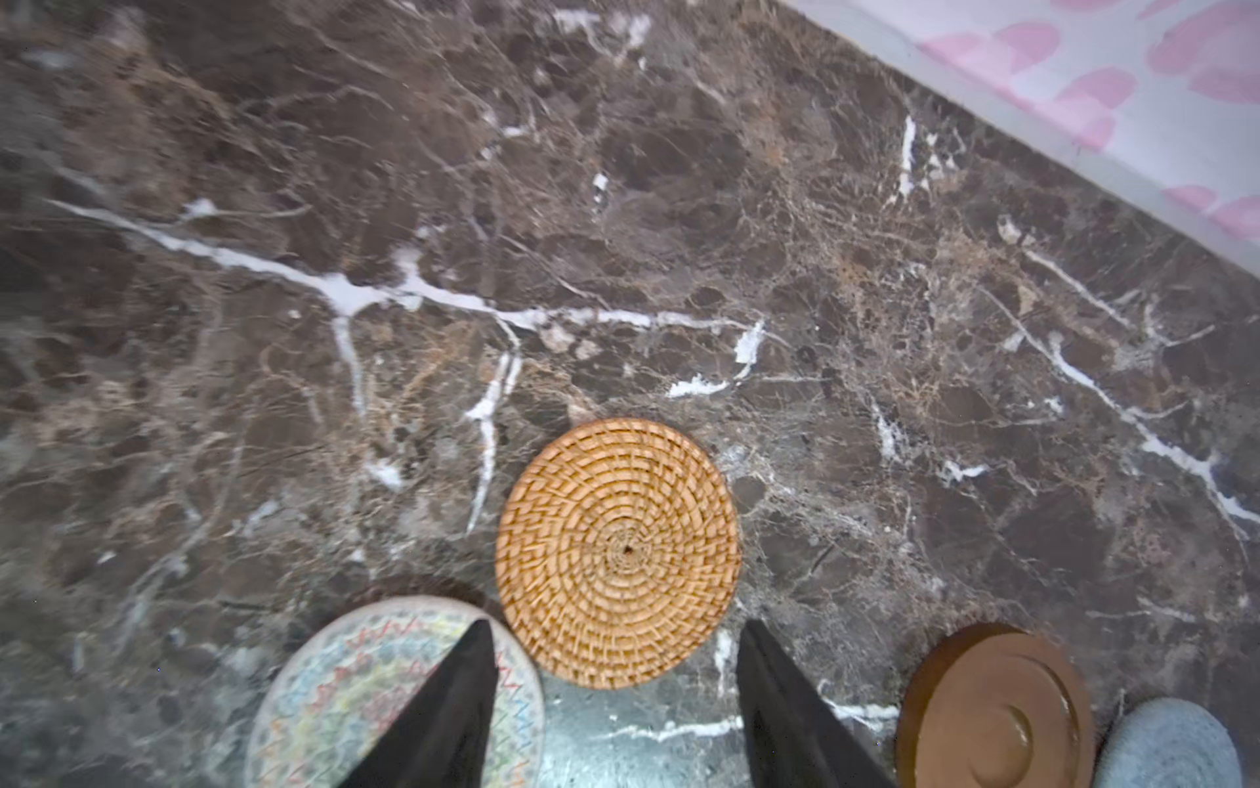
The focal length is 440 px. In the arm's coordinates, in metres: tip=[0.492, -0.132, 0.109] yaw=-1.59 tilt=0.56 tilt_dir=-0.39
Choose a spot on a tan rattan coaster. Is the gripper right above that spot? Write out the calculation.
Tan rattan coaster: pixel (619, 529)
Where the gripper would land: (566, 535)
Gap right in the picture ~ 0.023 m
Gap up in the picture ~ 0.001 m
Picture right, in the arm's axes = (cos(yaw), sin(yaw)) = (cos(-1.59), sin(-1.59)) = (-0.019, -1.000)
Picture up, in the arm's axes = (-sin(yaw), cos(yaw)) = (1.000, -0.019)
Move = gap right * picture right + gap up * picture up = 0.023 * (-0.019, -1.000) + 0.001 * (1.000, -0.019) = (0.001, -0.023) m
Target = tip + move = (0.492, -0.132) + (0.001, -0.023) = (0.493, -0.155) m
Distance to move = sqrt(0.001**2 + (-0.023)**2) = 0.023 m
Lined up (within 0.02 m)? 0.023 >= 0.02, so no
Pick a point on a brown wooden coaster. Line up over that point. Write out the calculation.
Brown wooden coaster: pixel (995, 726)
Where the gripper would land: (566, 535)
Gap right in the picture ~ 0.213 m
Gap up in the picture ~ -0.099 m
Picture right, in the arm's axes = (cos(yaw), sin(yaw)) = (cos(-1.59), sin(-1.59)) = (-0.019, -1.000)
Picture up, in the arm's axes = (-sin(yaw), cos(yaw)) = (1.000, -0.019)
Move = gap right * picture right + gap up * picture up = 0.213 * (-0.019, -1.000) + (-0.099) * (1.000, -0.019) = (-0.103, -0.211) m
Target = tip + move = (0.492, -0.132) + (-0.103, -0.211) = (0.389, -0.343) m
Distance to move = sqrt((-0.103)**2 + (-0.211)**2) = 0.235 m
Lined up already (within 0.02 m)? 0.235 >= 0.02, so no
